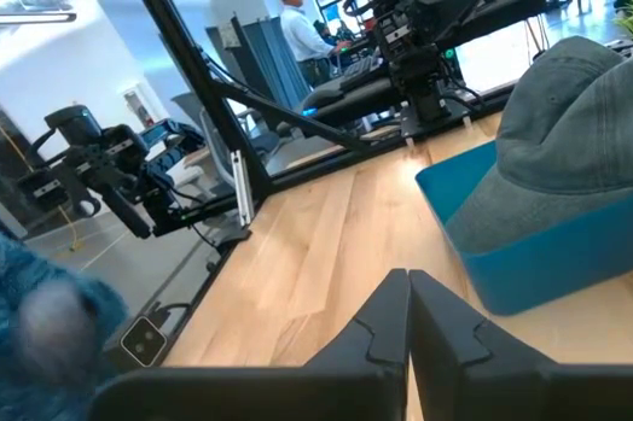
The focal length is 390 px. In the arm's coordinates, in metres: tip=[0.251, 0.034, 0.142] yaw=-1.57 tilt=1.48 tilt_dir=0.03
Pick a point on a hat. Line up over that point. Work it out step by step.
Hat: pixel (608, 128)
Going straight down, the gripper lands: below the image
Error right in the image ≈ 0.142 m
Error up in the image ≈ 0.178 m
Image right, in the arm's axes = (cos(yaw), sin(yaw)) = (cos(-1.57), sin(-1.57)) = (0.001, -1.000)
Image up, in the arm's axes = (-sin(yaw), cos(yaw)) = (1.000, 0.001)
Move = error right × image right + error up × image up = 0.142 × (0.001, -1.000) + 0.178 × (1.000, 0.001) = (0.178, -0.142) m
Target = tip + move = (0.251, 0.034) + (0.178, -0.142) = (0.429, -0.108) m
Length of the move = √(0.178² + (-0.142)²) = 0.228 m
Lined up already (within 0.02 m)? 0.228 ≥ 0.02, so no
